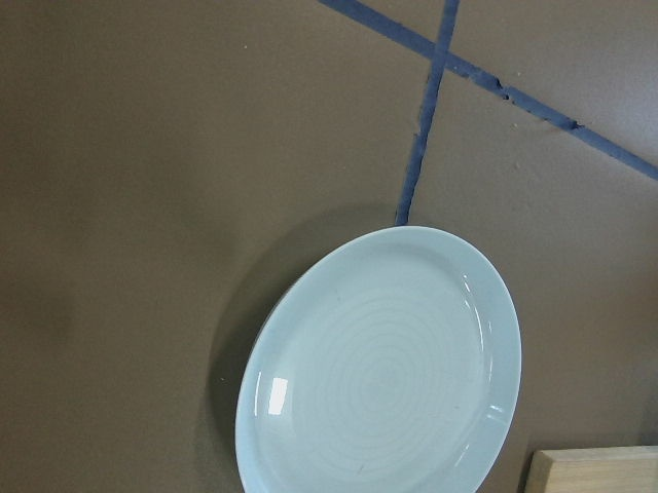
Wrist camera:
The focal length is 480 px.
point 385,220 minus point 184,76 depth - 2 inches
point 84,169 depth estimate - 8 inches
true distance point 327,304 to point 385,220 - 2 inches
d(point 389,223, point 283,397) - 4 inches
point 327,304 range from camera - 10 inches
